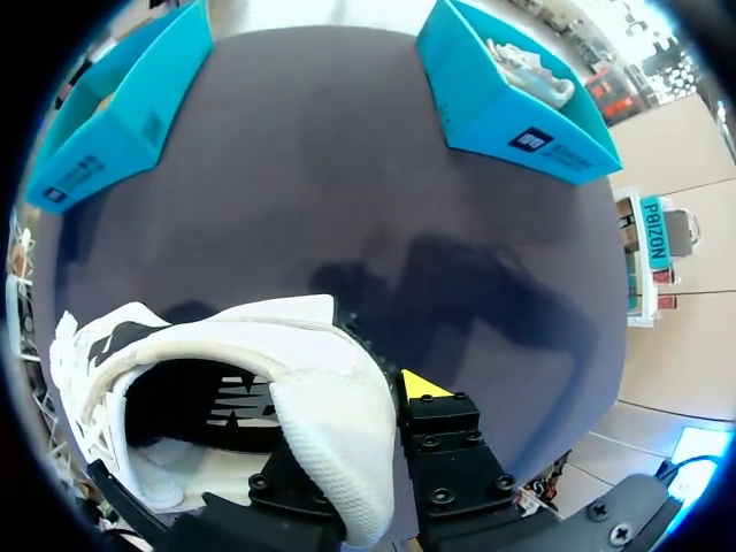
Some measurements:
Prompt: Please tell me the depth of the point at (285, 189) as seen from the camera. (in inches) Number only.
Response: 9.3

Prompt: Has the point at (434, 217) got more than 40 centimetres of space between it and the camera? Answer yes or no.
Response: No.

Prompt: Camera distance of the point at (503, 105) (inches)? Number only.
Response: 7.4

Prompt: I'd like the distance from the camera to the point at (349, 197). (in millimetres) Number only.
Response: 255

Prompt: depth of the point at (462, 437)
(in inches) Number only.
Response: 2.7

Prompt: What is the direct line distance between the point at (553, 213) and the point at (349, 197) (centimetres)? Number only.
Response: 36.0

